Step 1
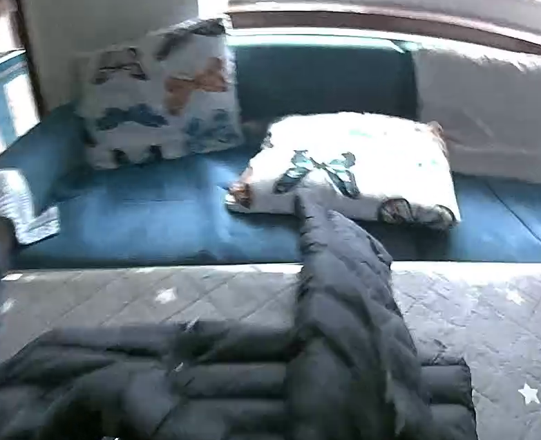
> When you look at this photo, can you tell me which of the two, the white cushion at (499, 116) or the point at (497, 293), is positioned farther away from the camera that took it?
The white cushion at (499, 116) is more distant.
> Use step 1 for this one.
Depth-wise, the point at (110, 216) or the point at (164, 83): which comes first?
The point at (110, 216) is closer to the camera.
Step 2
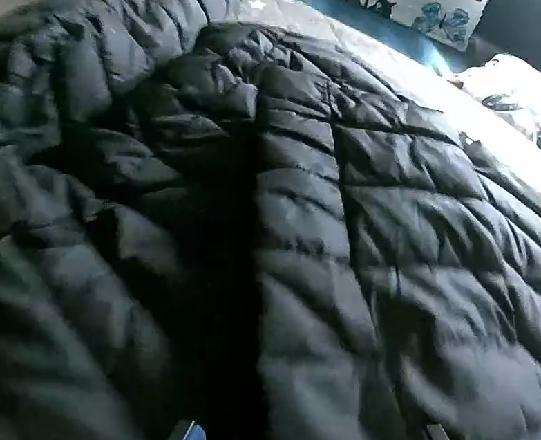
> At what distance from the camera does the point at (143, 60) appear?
0.9 feet from the camera.
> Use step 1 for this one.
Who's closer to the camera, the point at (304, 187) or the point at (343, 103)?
Closer: the point at (304, 187)
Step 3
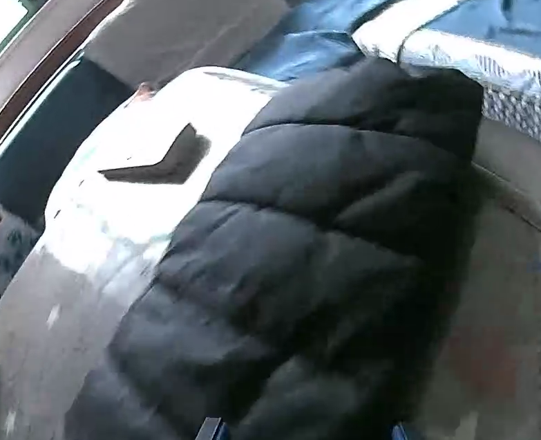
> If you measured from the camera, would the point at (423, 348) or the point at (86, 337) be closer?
The closer one is the point at (423, 348).
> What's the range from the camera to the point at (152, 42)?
4.4 feet.
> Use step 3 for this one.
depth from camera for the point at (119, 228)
About 1.0 feet from the camera.
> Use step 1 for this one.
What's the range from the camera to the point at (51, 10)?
Roughly 5.8 feet from the viewpoint.
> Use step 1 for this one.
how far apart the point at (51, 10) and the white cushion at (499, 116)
About 6.9 feet, straight-line.
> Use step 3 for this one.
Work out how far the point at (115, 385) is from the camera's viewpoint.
0.4 feet.
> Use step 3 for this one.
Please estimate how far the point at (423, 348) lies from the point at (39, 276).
They're about 1.2 feet apart.
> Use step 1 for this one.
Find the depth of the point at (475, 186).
Maybe 4.2 feet.
